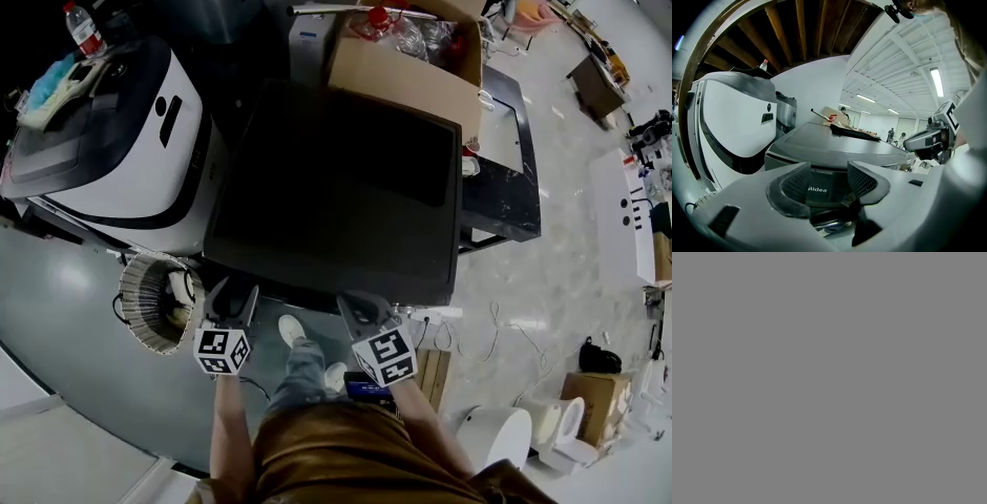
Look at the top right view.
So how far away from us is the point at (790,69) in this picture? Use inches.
44.6 in.
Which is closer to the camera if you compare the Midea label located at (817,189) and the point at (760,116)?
The Midea label located at (817,189).
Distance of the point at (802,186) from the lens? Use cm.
9.3 cm.
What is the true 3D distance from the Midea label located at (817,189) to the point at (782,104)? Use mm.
979 mm.
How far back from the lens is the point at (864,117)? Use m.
5.173 m.
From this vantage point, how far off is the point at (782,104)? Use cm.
82.3 cm.
